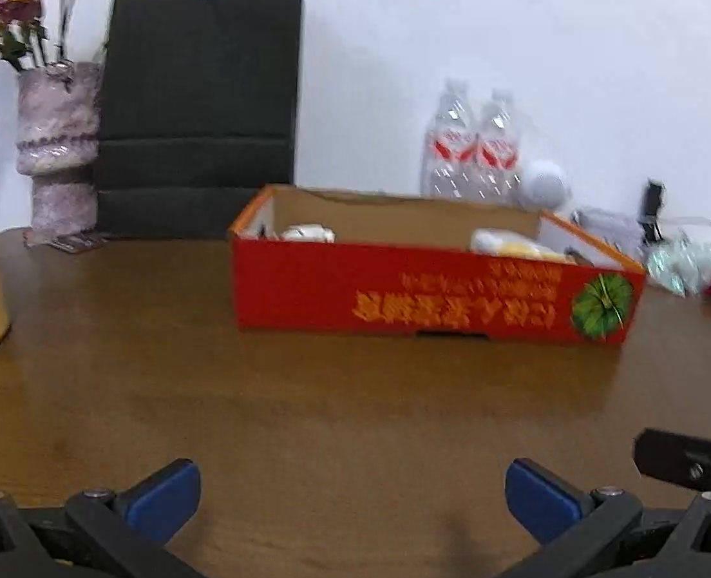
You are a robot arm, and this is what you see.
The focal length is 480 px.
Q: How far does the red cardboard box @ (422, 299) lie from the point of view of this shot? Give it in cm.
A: 34.1 cm
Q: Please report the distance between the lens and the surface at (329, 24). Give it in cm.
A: 60.1 cm
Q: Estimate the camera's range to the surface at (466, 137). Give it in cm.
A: 61.4 cm
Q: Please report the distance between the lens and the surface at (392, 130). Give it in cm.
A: 66.1 cm
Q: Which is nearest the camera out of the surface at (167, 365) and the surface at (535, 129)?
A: The surface at (167, 365)
